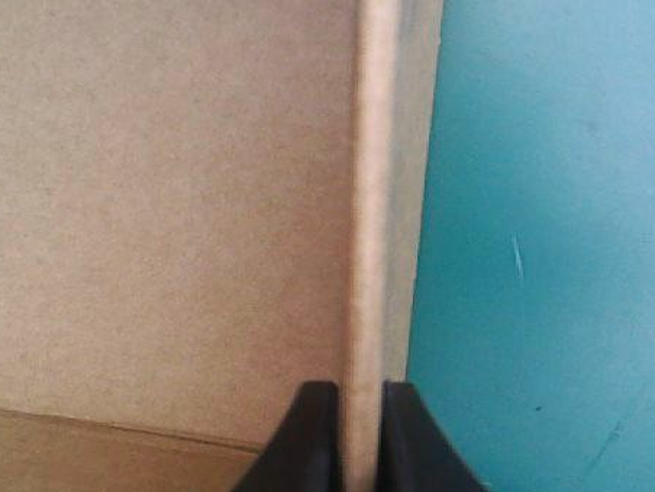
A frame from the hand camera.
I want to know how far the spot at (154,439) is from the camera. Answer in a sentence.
Seen from the camera, the spot at (154,439) lies at a depth of 8.2 in.
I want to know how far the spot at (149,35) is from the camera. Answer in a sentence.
Seen from the camera, the spot at (149,35) lies at a depth of 7.3 in.
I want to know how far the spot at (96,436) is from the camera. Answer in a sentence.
Seen from the camera, the spot at (96,436) lies at a depth of 8.2 in.
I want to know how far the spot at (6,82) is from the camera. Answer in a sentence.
Seen from the camera, the spot at (6,82) lies at a depth of 7.8 in.
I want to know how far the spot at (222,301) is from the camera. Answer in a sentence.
Seen from the camera, the spot at (222,301) lies at a depth of 7.8 in.
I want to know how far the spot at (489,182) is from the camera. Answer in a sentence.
Seen from the camera, the spot at (489,182) lies at a depth of 7.2 in.
